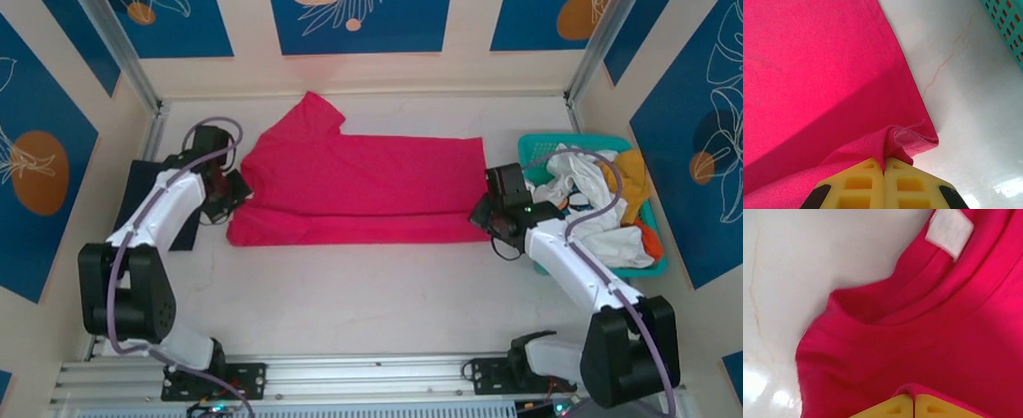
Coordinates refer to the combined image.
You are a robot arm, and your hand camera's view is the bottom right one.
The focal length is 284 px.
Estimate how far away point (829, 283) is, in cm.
17.4
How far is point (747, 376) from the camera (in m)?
0.175
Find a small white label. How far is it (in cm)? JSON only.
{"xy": [949, 230], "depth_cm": 16.9}
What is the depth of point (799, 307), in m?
0.173
